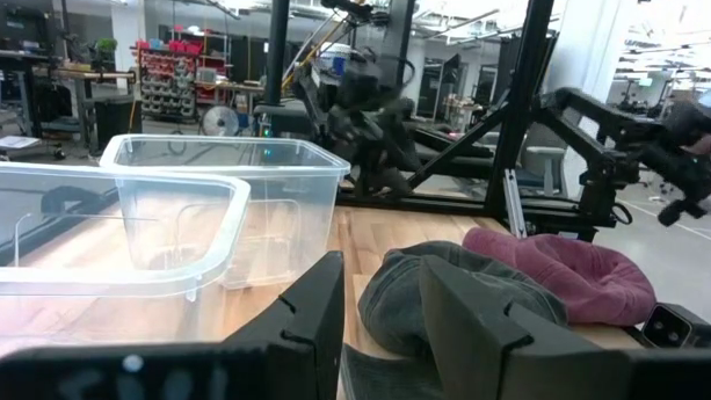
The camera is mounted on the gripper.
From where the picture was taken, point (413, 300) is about 13.5 in away.
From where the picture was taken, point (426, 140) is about 47.3 in away.
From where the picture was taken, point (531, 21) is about 27.5 in away.
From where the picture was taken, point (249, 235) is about 16.9 in away.
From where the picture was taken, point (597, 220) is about 31.9 in away.
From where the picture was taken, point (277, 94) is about 44.0 in away.
